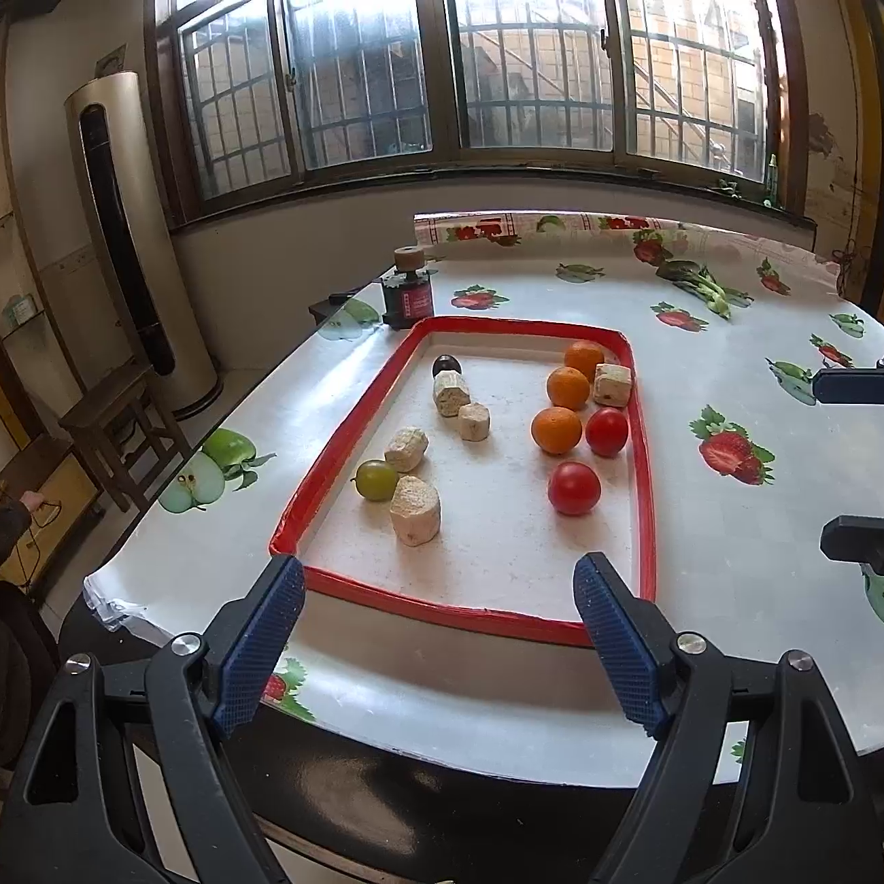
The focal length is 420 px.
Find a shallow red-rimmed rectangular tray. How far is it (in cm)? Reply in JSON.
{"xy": [306, 511], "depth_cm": 24.9}
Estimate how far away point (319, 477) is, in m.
0.262
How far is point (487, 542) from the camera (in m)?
0.240
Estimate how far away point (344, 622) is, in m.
0.207
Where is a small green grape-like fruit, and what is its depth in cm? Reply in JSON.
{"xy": [374, 480], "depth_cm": 26.1}
